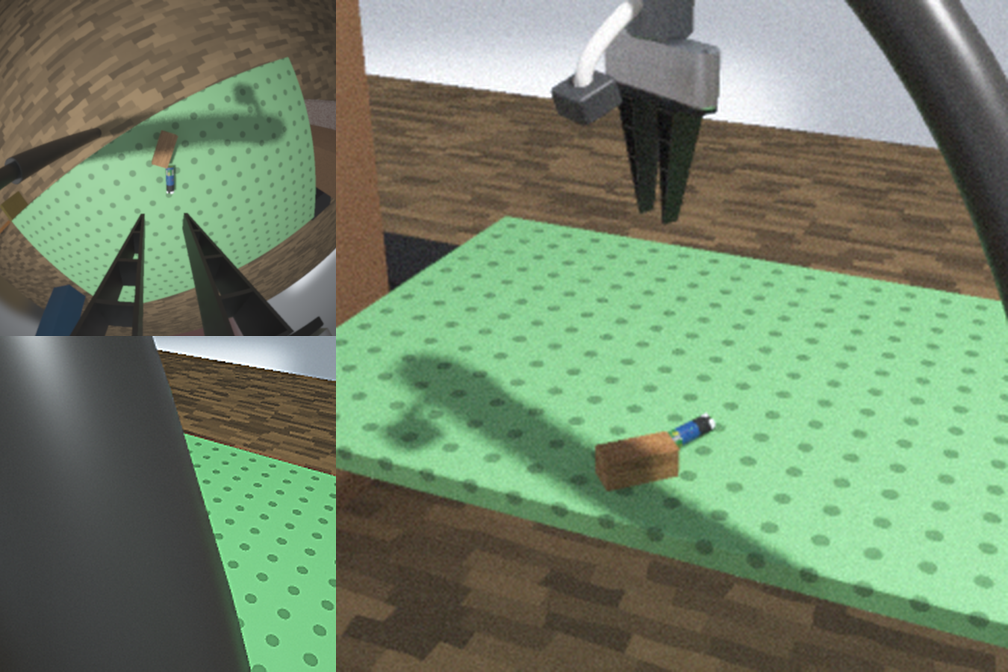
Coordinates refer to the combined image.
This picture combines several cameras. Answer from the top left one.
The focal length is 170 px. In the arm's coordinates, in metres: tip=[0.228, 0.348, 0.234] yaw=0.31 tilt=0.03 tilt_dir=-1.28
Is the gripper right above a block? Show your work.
Block: pixel (164, 149)
Going straight down, the gripper lands at: (156, 151)
Gap right in the image ≈ 0.020 m
Gap up in the image ≈ 0.005 m
Image right, in the arm's axes = (cos(yaw), sin(yaw)) = (cos(0.31), sin(0.31)) = (0.952, 0.305)
Image up, in the arm's axes = (-sin(yaw), cos(yaw)) = (-0.305, 0.952)
Move = gap right × image right + gap up × image up = 0.020 × (0.952, 0.305) + 0.005 × (-0.305, 0.952) = (0.018, 0.011) m
New position = tip + move = (0.228, 0.348) + (0.018, 0.011) = (0.246, 0.359) m
Length of the move = √(0.018² + 0.011²) = 0.021 m
Lined up (within 0.02 m)? 0.021 ≥ 0.02, so no
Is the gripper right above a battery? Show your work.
Battery: pixel (169, 179)
Going straight down, the gripper lands at: (156, 151)
Gap right in the image ≈ 0.035 m
Gap up in the image ≈ -0.074 m
Image right, in the arm's axes = (cos(yaw), sin(yaw)) = (cos(0.31), sin(0.31)) = (0.952, 0.305)
Image up, in the arm's axes = (-sin(yaw), cos(yaw)) = (-0.305, 0.952)
Move = gap right × image right + gap up × image up = 0.035 × (0.952, 0.305) + (-0.074) × (-0.305, 0.952) = (0.056, -0.060) m
New position = tip + move = (0.228, 0.348) + (0.056, -0.060) = (0.284, 0.288) m
Length of the move = √(0.056² + (-0.060)²) = 0.082 m
Lined up (within 0.02 m)? 0.082 ≥ 0.02, so no
